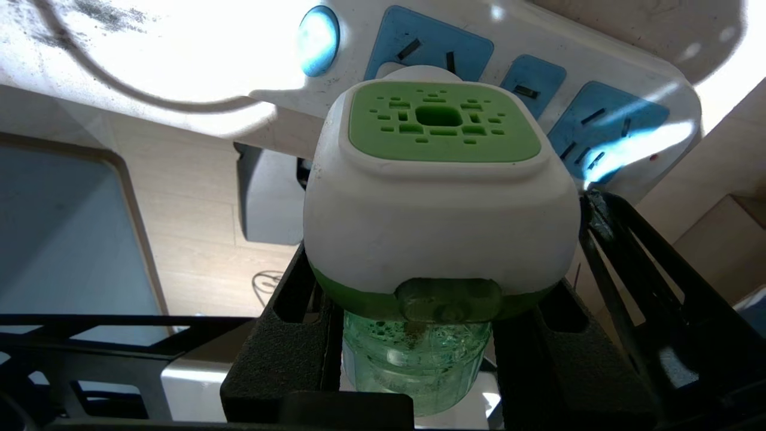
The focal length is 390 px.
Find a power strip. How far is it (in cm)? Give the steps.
Position in the image: (610, 99)
Edge pixels: (340, 36), (695, 134)
Apparent size = √((695 − 340)² + (134 − 36)²) = 368 px
Physical size ≈ 15.5 cm
Depth = focal length × physical size ÷ apparent size = 390 × 15.5 ÷ 368 = 16.4 cm
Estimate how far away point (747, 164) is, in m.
0.925
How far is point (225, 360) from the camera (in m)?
0.304
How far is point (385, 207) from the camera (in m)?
0.069
